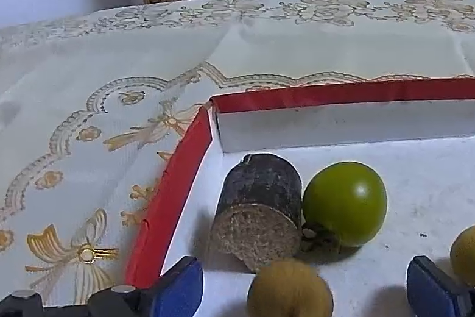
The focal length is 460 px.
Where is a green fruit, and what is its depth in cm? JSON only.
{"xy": [345, 202], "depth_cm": 17.2}
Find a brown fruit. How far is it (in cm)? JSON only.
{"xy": [287, 302], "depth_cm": 13.6}
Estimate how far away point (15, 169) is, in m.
0.25
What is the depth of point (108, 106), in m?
0.31
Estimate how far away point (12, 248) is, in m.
0.19
